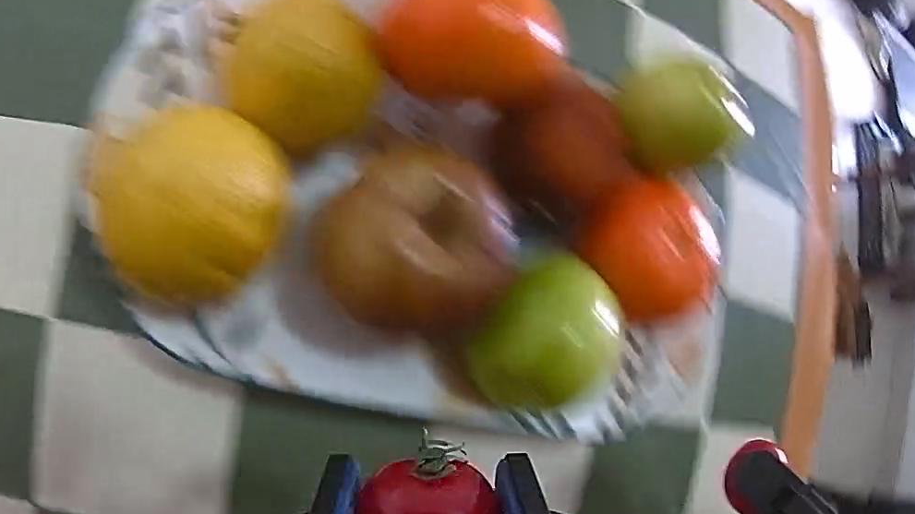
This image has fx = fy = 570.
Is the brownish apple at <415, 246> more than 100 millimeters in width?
no
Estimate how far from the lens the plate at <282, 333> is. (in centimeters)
20.4
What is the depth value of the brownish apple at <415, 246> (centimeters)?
18.0
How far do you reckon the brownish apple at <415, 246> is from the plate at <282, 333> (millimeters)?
62
